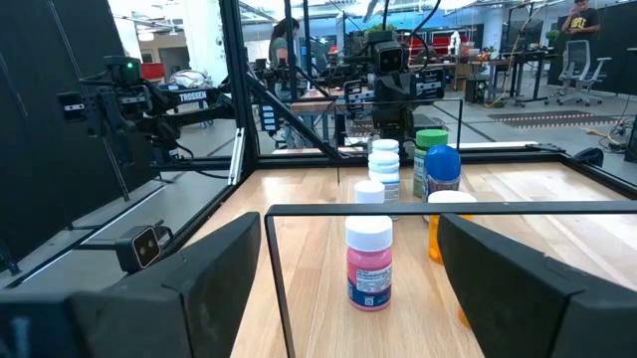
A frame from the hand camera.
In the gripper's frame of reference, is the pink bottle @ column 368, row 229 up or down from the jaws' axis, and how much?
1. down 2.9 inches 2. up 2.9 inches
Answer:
1. down 2.9 inches
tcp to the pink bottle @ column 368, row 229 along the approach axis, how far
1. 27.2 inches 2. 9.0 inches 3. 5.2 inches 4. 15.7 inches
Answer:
3. 5.2 inches
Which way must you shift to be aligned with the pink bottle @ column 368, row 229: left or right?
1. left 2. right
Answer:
2. right
